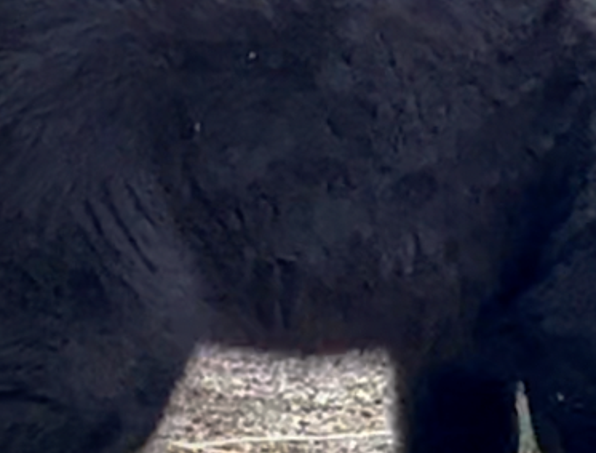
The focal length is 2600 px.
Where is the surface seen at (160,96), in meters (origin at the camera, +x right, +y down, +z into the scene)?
(-0.16, -0.15, 3.02)

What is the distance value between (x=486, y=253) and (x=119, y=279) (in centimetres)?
48

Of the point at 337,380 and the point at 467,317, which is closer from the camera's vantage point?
the point at 467,317

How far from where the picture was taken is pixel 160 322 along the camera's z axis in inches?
118

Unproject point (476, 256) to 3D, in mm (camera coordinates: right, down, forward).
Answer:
(218, 37, 3164)

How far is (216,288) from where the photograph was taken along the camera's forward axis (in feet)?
10.1

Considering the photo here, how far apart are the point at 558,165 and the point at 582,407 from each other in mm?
316

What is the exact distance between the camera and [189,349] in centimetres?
307

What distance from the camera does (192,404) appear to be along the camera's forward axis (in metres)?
4.35

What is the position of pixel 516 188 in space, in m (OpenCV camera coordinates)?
(0.27, -0.05, 3.18)

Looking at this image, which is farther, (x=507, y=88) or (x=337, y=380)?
(x=337, y=380)

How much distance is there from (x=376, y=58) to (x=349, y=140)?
0.11m

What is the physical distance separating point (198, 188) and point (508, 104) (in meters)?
0.41

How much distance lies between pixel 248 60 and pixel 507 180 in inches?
14.1

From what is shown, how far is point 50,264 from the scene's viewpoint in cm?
293

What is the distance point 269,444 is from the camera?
166 inches

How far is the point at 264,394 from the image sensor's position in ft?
14.6

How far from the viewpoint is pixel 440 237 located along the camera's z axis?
312cm

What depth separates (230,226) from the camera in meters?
3.05

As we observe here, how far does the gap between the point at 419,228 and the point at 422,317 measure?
137mm

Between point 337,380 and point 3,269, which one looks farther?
point 337,380
